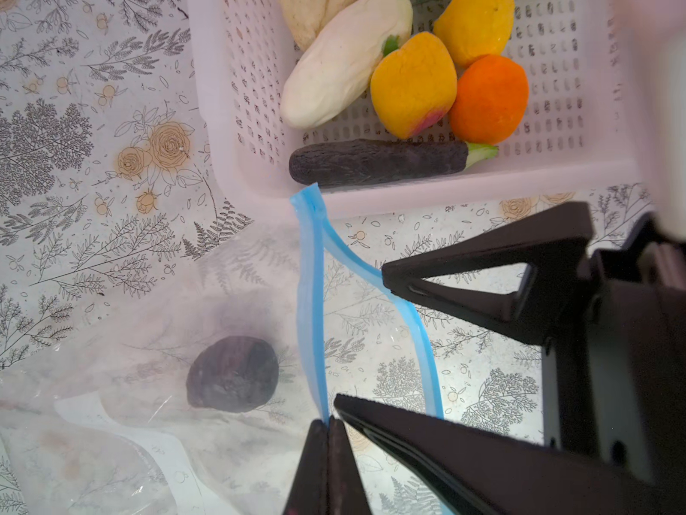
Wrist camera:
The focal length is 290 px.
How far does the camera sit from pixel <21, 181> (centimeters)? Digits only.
27.3
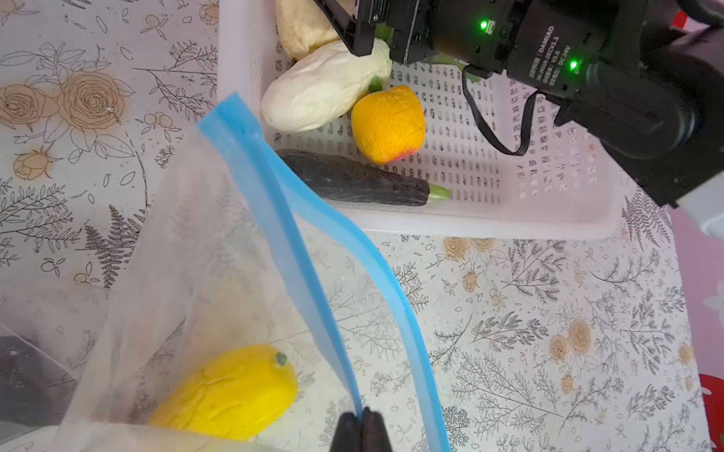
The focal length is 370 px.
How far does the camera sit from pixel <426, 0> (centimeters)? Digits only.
23.2
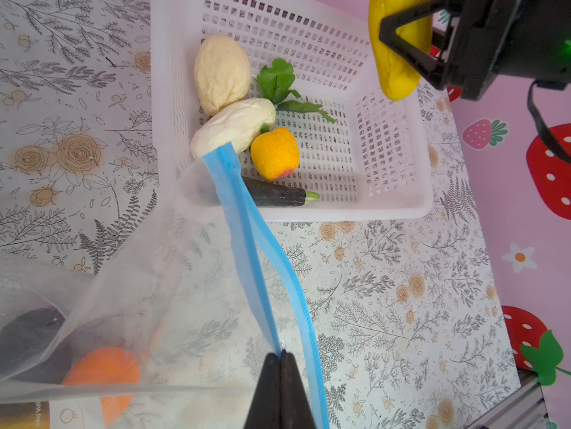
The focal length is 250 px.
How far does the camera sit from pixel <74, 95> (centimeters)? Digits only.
28.8
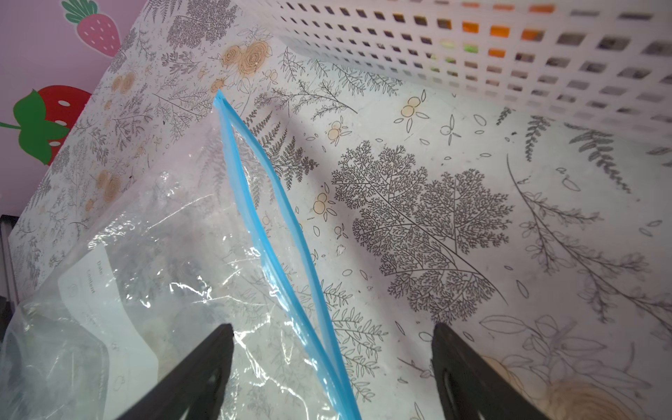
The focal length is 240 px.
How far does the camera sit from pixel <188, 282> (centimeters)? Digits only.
22.9
